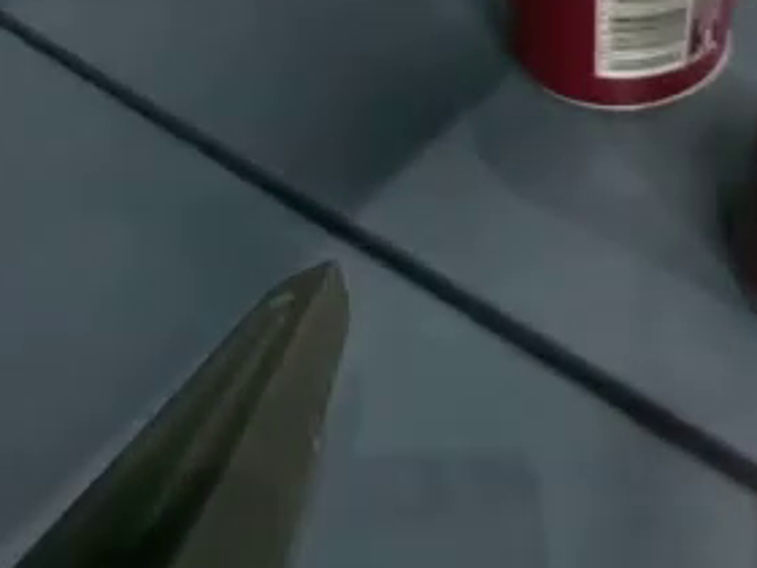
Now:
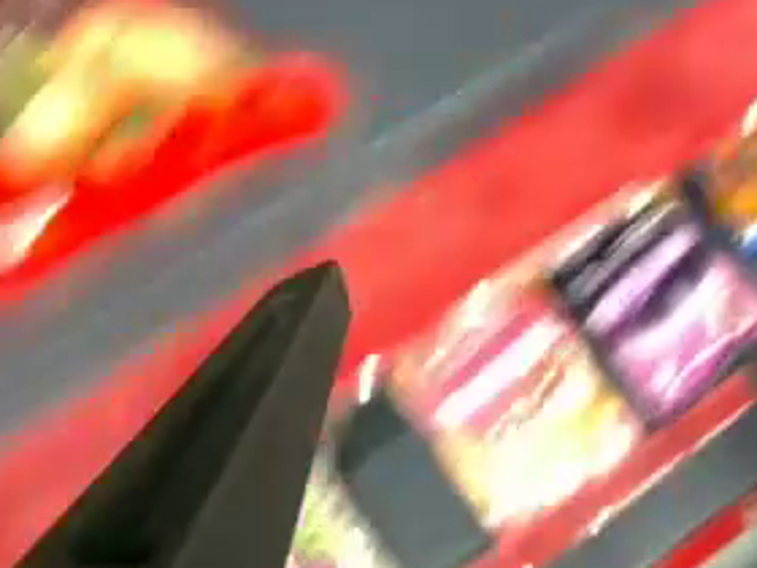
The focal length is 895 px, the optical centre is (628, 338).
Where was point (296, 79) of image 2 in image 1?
out of view
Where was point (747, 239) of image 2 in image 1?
out of view
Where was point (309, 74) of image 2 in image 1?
out of view
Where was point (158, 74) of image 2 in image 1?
out of view
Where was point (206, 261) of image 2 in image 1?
out of view
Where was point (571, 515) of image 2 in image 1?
out of view
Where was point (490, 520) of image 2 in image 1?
out of view
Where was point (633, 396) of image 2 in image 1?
out of view
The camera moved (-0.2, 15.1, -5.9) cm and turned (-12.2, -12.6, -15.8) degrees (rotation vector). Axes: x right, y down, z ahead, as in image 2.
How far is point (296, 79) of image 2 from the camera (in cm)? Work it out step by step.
Same point in image 1: out of view, so can't triangulate
Depth: about 21.4 cm
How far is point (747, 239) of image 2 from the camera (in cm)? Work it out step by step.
Same point in image 1: out of view, so can't triangulate
Depth: about 63.8 cm
